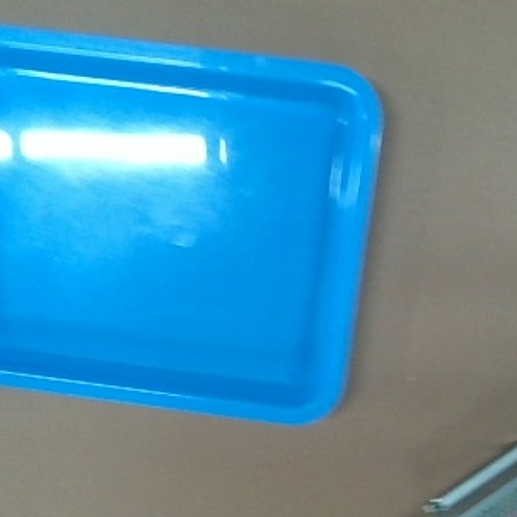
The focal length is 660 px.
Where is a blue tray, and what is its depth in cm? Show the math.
Location: (145, 210)
Opposite edges: (114, 400), (156, 45)
Size in pixels = √((156 − 114)² + (400 − 45)²) = 357 px
Actual size ≈ 26.2 cm
Distance = focal length × actual size / size in pixels = 660 × 26.2 / 357 = 48.4 cm
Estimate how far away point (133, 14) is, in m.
0.478
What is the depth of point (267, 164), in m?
0.498
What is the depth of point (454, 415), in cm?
53.9
